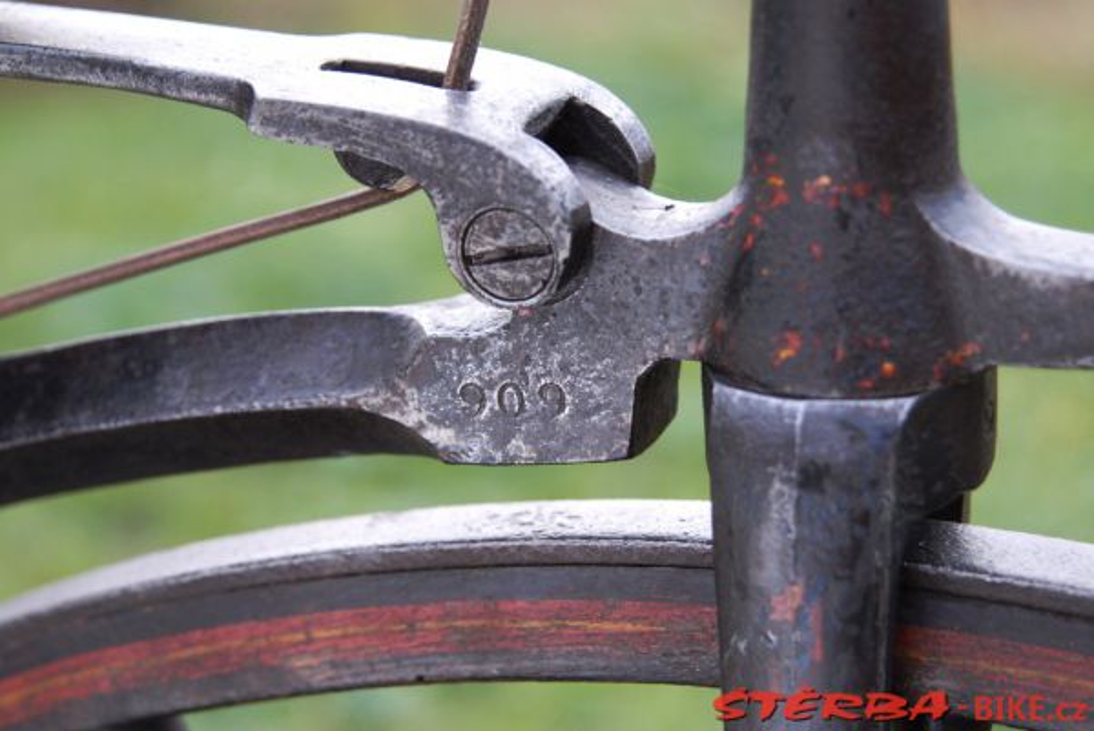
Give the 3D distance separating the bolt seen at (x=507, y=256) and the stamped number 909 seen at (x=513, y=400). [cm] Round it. 2 cm
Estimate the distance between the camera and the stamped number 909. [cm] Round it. 43 cm
